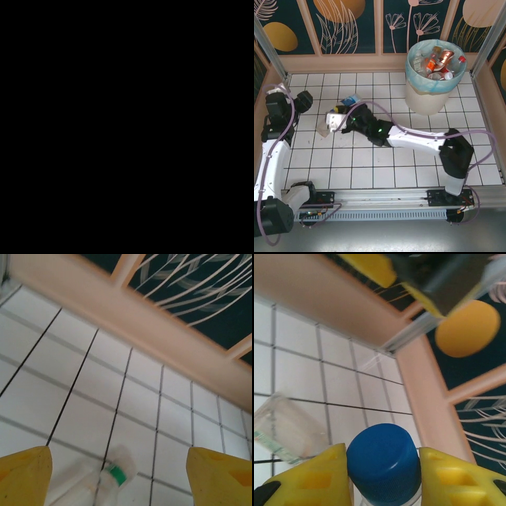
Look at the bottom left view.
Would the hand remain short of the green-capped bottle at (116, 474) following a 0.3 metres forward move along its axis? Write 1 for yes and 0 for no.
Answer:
0
